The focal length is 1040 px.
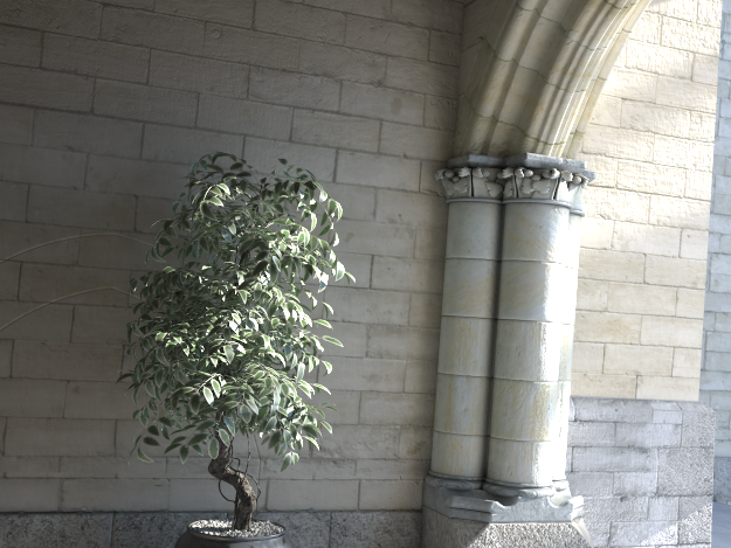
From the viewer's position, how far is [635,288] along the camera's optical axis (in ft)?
14.9

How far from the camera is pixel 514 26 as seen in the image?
3.84 meters

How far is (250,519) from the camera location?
3698 mm

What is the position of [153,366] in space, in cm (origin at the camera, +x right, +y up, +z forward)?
(-66, -29, 333)

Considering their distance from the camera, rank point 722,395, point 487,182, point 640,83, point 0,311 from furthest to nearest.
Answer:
point 722,395, point 640,83, point 487,182, point 0,311

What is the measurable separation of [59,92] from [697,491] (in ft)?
10.4

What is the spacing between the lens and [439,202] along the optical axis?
4.23 meters

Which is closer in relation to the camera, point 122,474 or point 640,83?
point 122,474

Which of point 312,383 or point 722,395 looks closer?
point 312,383

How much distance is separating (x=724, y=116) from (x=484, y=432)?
4038 millimetres

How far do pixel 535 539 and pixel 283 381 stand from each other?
3.91ft

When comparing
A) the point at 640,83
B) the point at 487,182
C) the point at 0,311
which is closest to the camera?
the point at 0,311

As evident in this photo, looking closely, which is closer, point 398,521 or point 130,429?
point 130,429

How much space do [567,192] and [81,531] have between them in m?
2.18

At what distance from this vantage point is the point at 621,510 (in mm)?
4445

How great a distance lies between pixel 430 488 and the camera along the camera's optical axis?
13.4ft

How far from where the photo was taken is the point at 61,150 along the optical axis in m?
3.76

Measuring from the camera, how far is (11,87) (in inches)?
146

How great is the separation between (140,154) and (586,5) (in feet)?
5.55

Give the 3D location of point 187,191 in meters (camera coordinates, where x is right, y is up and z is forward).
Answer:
(-0.65, 0.31, 3.90)

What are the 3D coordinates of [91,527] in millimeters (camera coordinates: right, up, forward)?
(-964, -899, 3741)

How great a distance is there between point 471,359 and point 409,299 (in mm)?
364

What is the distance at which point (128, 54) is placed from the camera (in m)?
3.85
